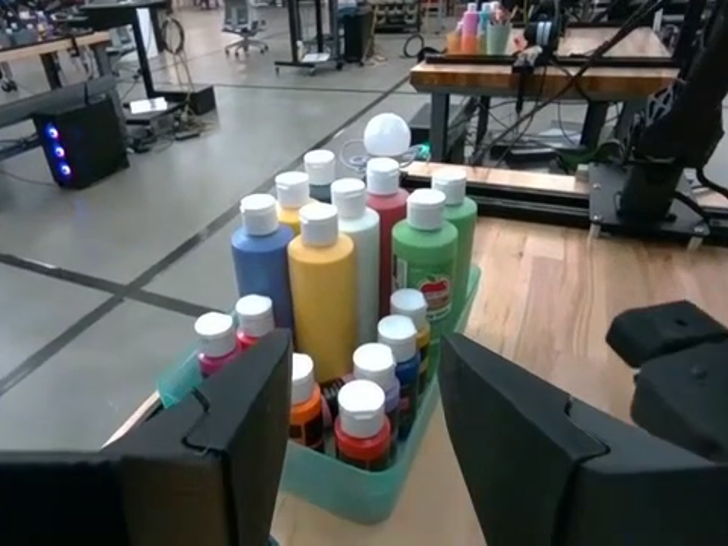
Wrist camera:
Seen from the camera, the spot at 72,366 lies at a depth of 1677 millimeters.
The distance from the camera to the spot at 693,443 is 217 millimeters.
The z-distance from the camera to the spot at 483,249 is 622 millimeters.
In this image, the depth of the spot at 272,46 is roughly 6111 millimeters.
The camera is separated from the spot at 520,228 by 665 millimeters.
